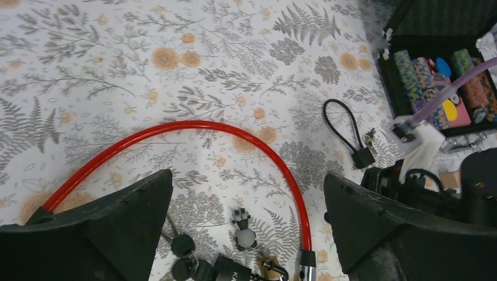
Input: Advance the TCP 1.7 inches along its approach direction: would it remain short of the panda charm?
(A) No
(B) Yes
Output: B
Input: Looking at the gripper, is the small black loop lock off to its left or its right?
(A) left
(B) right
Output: B
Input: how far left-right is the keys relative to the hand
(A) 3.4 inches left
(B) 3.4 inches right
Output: A
